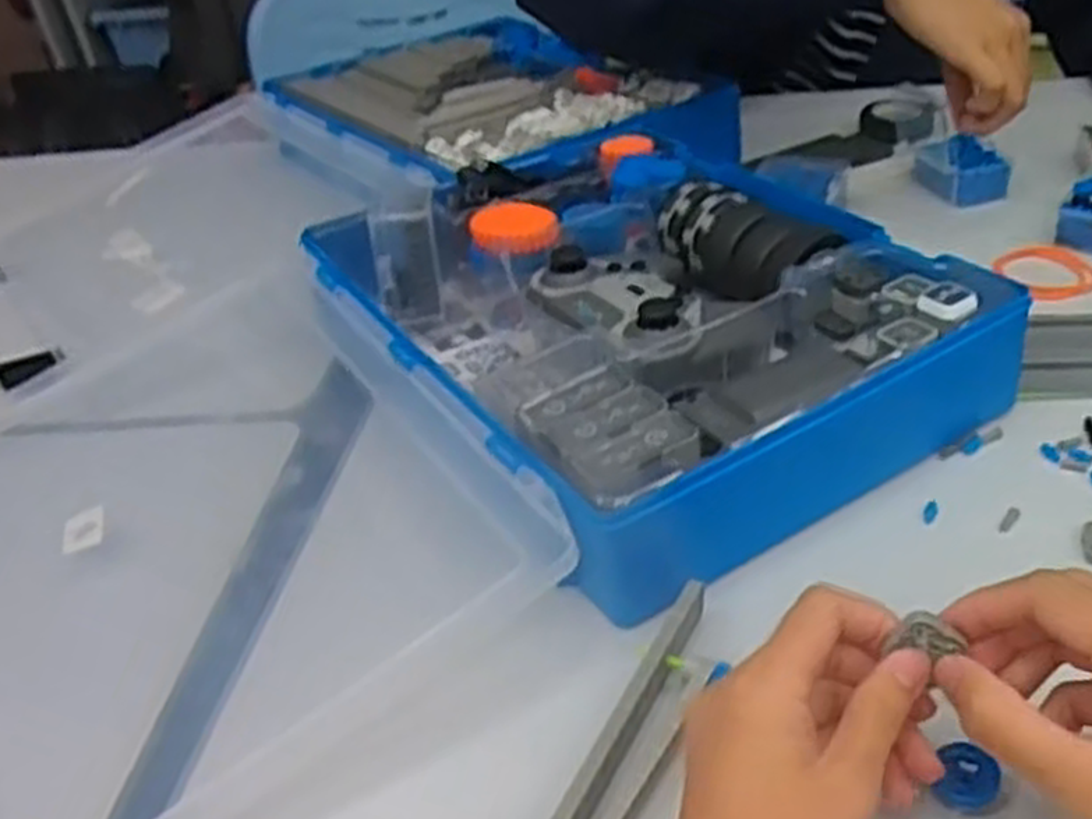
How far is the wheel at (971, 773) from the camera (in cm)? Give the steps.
Endpoints: (966, 741), (966, 814)
Physical size ~ 2.6 cm
Apparent size = 814 - 741 = 73 px
Focal length ~ 1090 px
Distance from the camera = focal length * physical size / apparent size = 1090 * 2.6 / 73 = 38.8 cm
